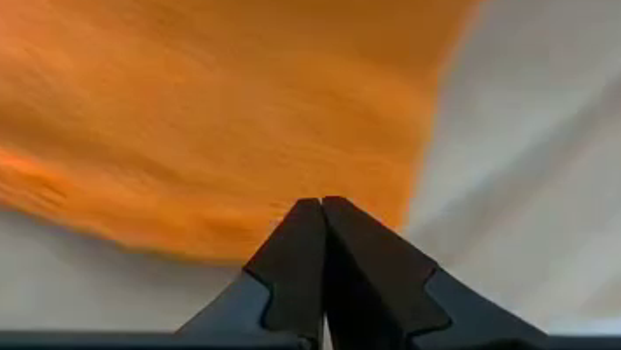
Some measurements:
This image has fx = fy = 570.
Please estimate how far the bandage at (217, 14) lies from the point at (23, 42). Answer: 35 mm.
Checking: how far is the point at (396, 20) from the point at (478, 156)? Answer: 46 mm.
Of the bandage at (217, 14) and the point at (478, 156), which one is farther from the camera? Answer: The point at (478, 156).
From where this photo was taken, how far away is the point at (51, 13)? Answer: 96 mm.
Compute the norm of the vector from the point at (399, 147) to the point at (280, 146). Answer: 27 mm.
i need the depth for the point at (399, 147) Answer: 121 mm.
